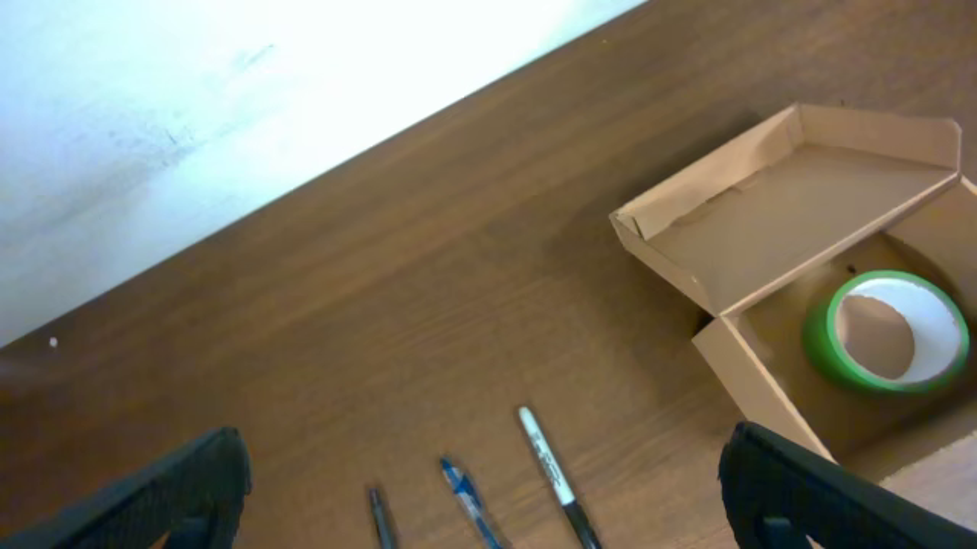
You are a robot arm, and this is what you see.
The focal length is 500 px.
Q: For the green tape roll located at (918, 314) to come in line with the fixed gripper, does it have to move right? (yes/no)
A: no
Q: Along the camera's axes, how far is it from the green tape roll located at (918, 314) to the box located at (832, 197) in each of left/right, up/down and forward/back? Report lengths in meters.
A: 0.077 m to the left, 0.090 m up and 0.014 m back
Q: With the black pen located at (374, 494) as the reference, is the box located at (832, 197) down or up on screen?
A: up
Q: The spot occupied by the green tape roll located at (918, 314) is where the marker located at (565, 494) needs to end up; what move in the camera's left/right, up/down and forward/back directions gets it there? Report lengths in meters.
A: 0.274 m to the right, 0.154 m up and 0.030 m back
Q: Would you say my fingertips are to the left of the black pen located at (374, 494)? (yes/no)
A: no
